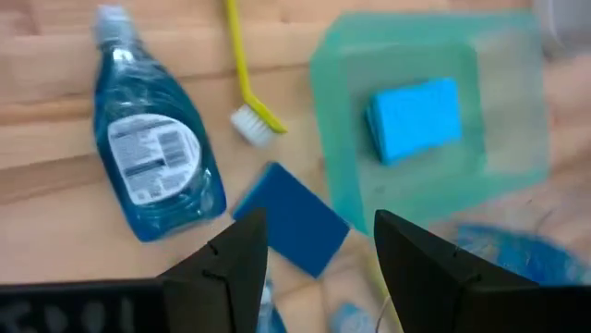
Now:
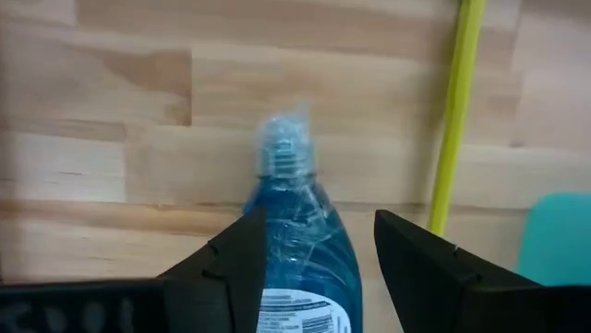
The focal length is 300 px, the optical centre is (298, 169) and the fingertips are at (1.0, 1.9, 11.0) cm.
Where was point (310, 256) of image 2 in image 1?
[149, 86]
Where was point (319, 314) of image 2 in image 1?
[167, 130]
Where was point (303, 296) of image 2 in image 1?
[152, 117]
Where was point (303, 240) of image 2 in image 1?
[139, 76]
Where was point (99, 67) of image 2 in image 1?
out of view
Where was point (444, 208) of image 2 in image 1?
[244, 71]
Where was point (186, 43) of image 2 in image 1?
out of view
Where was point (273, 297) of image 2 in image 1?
[130, 122]
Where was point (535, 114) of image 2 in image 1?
out of view
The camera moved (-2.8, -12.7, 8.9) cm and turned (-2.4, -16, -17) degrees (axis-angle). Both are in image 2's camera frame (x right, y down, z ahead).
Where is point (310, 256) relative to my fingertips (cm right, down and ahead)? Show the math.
Match in image 1: (149, 86)
Lens distortion: small
Corrected for the turn = (149, 86) rotated by (2.4, 16, 17) degrees = (270, 54)
Shift in y = 54 - 256 = -202 px
Pixels from centre = 54 - 169 = -115 px
Depth = (focal length * move down - pixels from centre * move ahead) / shift = (300 * (-12.7) - (-115) * 8.9) / (-202) = (-3810 - (-1023.5)) / (-202) = -2786.5 / (-202) = 13.8 cm
Right of the camera = (x - centre x) * depth / focal length = (310 - 298) * 13.8 / 300 = 0.6 cm
Down from the camera = (y - centre y) * depth / focal length = (256 - 169) * 13.8 / 300 = 4.0 cm
Offset = (right, down, depth) - fingertips = (0.6, 4.0, 13.8) - (1.0, 1.9, 11.0) = (-0.4, 2.1, 2.8) cm
Between the fingers? no
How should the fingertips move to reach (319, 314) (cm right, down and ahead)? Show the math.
Match in image 1: (167, 130)
Lens distortion: small
Corrected for the turn = (167, 130) rotated by (2.4, 16, 17) degrees = (274, 98)
Shift in y = 98 - 314 = -216 px
Pixels from centre = 98 - 169 = -71 px
Depth = (focal length * move down - pixels from centre * move ahead) / shift = (300 * (-12.7) - (-71) * 8.9) / (-216) = (-3810 - (-631.9)) / (-216) = -3178.1 / (-216) = 14.7 cm
Right of the camera = (x - centre x) * depth / focal length = (319 - 298) * 14.7 / 300 = 1.0 cm
Down from the camera = (y - centre y) * depth / focal length = (314 - 169) * 14.7 / 300 = 7.1 cm
Offset = (right, down, depth) - fingertips = (1.0, 7.1, 14.7) - (1.0, 1.9, 11.0) = (0.0, 5.2, 3.7) cm
Between the fingers? no
